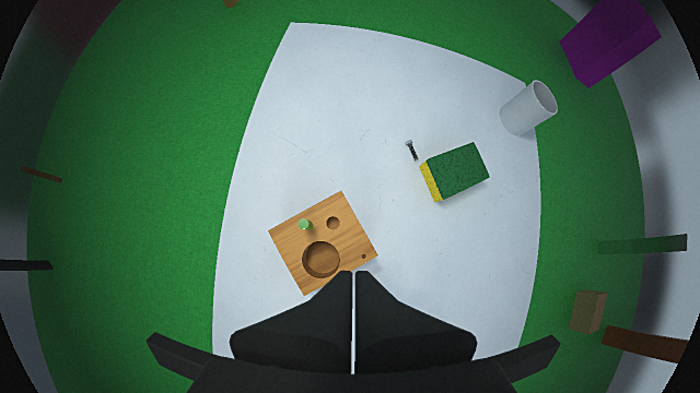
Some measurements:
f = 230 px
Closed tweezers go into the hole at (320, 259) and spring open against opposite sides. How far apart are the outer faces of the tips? 4.7 cm
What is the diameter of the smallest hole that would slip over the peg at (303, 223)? 1.1 cm
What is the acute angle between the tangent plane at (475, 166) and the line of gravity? 90°
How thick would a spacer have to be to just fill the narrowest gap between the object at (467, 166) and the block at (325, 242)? 13.2 cm
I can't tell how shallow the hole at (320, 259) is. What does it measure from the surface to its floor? 3.7 cm
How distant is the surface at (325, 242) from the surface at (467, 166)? 25.2 cm
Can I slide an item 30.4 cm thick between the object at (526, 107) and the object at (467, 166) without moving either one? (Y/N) N
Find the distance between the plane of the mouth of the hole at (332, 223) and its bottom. 1.7 cm
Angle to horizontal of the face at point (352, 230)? 0°
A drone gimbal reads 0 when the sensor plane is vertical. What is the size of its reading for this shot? 80°
